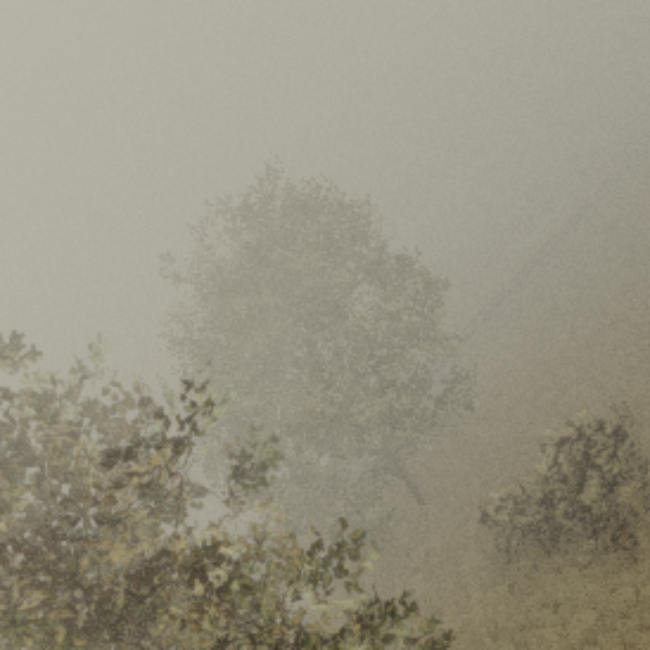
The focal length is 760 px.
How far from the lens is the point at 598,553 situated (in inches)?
723

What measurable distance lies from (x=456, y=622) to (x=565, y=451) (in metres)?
6.29

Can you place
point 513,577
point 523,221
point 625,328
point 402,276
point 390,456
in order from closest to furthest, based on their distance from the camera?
point 513,577, point 402,276, point 390,456, point 625,328, point 523,221

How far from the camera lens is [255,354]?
2781 cm

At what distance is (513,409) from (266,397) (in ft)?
39.6

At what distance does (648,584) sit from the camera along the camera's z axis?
17184 mm

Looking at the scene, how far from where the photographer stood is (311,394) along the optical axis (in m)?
25.6

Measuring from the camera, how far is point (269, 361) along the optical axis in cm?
2798

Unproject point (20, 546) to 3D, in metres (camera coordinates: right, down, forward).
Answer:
(-3.29, 2.46, 8.25)

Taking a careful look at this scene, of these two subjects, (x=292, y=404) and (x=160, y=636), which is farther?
(x=292, y=404)

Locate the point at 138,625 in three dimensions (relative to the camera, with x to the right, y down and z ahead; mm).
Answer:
(-2174, 3548, 8637)

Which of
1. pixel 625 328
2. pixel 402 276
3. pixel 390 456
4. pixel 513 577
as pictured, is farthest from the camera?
pixel 625 328

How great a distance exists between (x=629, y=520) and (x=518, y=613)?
13.8ft

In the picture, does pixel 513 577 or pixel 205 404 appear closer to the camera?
pixel 205 404

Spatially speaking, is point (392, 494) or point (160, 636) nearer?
point (160, 636)

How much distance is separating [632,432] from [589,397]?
4377mm

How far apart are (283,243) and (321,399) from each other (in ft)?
21.1

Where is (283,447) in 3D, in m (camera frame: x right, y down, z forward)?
(-1.46, 4.62, 27.64)
